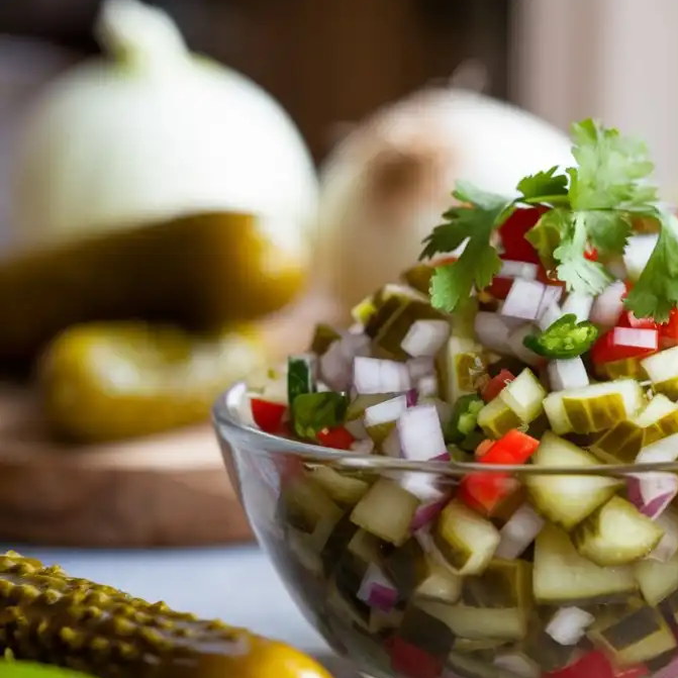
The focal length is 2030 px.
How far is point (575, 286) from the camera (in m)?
0.415
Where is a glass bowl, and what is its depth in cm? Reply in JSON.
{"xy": [553, 588], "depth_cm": 39.2}
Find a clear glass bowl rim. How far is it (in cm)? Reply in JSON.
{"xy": [472, 468], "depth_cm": 38.7}
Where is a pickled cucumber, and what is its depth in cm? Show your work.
Pixel: (138, 378)
Edge pixels: (41, 390), (265, 357)
Apparent span = √((265 - 41)² + (390 - 357)²) = 226 px
Real span ≈ 6.8 cm
Depth = focal length · real span / apparent span = 2030 · 6.8 / 226 = 61.1 cm
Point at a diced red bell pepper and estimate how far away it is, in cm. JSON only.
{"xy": [590, 677], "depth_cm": 40.6}
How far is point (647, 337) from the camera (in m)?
0.412
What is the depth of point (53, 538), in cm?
57.1
